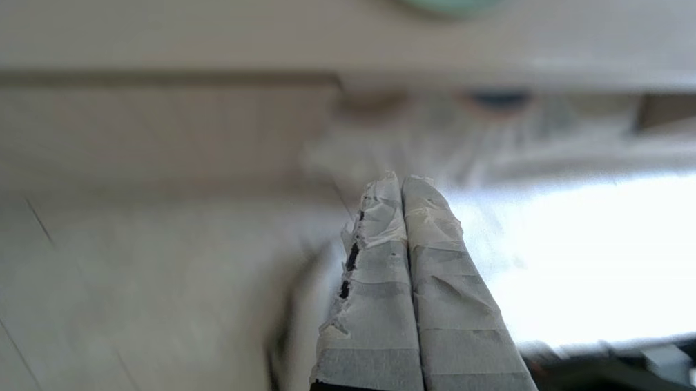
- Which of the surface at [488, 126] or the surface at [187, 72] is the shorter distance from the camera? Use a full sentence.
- Of the surface at [488, 126] and the surface at [187, 72], the one in front from the camera's view is the surface at [187, 72].
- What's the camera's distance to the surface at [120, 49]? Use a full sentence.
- Measured from the camera, the surface at [120, 49] is 36.4 centimeters away.
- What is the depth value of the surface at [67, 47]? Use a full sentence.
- As far as I can tell, the surface at [67, 47] is 35.7 centimeters from the camera.
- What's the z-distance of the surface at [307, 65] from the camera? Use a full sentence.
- The surface at [307, 65] is at a depth of 39.6 centimeters.
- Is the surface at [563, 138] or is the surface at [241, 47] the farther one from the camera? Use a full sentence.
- In terms of distance to the camera, between the surface at [563, 138] and the surface at [241, 47] the larger belongs to the surface at [563, 138].
